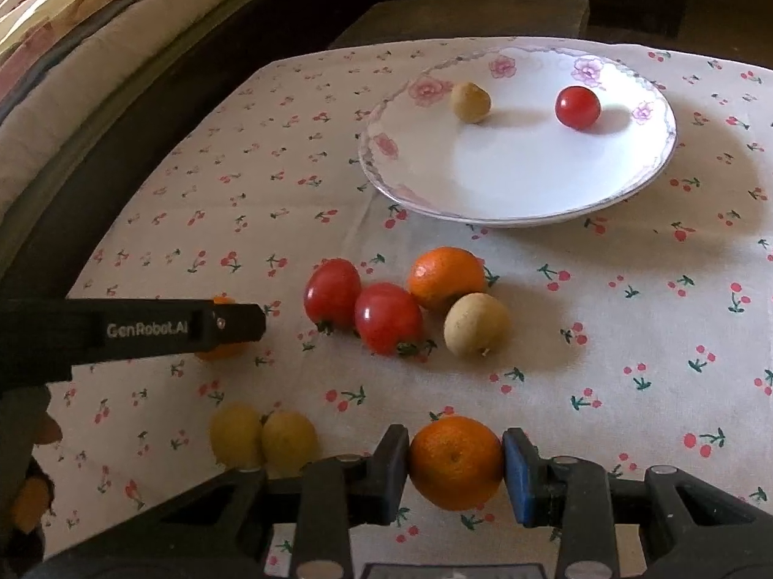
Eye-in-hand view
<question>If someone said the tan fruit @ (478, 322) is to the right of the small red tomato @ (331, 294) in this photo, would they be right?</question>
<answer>yes</answer>
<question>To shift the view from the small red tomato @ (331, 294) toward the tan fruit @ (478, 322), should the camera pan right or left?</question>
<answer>right</answer>
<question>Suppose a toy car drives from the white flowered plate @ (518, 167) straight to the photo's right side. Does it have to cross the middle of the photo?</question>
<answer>no</answer>
